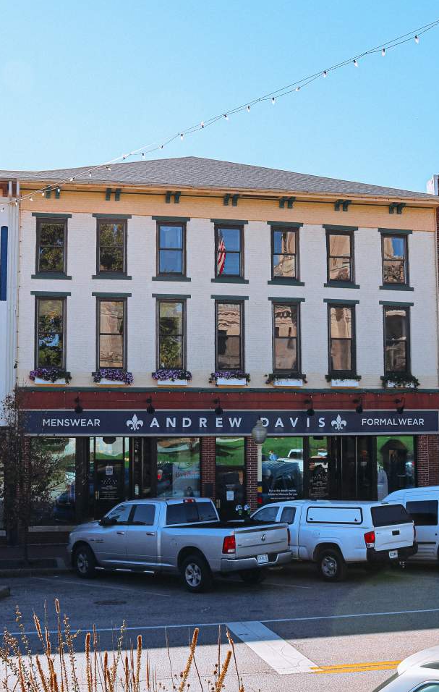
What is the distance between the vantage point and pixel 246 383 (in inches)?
989

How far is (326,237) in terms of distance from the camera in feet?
86.6

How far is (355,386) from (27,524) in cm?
1115

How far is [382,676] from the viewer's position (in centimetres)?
959

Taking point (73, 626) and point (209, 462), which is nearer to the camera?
point (73, 626)

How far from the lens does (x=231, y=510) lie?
2500 centimetres

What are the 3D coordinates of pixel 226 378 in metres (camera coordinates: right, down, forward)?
(0.20, 0.97, 24.85)

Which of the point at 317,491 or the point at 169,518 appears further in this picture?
the point at 317,491

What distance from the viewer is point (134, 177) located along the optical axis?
25646 millimetres

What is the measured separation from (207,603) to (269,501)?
430 inches

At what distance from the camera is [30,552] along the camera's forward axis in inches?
874

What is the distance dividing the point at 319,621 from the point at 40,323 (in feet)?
46.2

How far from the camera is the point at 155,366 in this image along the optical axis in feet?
80.7

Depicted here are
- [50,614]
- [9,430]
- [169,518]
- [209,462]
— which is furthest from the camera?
[209,462]

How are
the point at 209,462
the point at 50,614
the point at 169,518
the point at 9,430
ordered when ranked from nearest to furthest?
the point at 50,614 < the point at 169,518 < the point at 9,430 < the point at 209,462

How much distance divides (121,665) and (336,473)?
17459mm

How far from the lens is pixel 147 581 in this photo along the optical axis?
17.7m

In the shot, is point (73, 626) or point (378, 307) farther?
point (378, 307)

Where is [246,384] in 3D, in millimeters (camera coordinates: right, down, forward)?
(834, 1174, 25154)

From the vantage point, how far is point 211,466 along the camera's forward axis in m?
24.8

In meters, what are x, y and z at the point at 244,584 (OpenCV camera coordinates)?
(0.51, 4.84, 16.82)

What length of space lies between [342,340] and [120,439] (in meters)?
7.63

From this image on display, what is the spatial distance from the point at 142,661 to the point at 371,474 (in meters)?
16.9
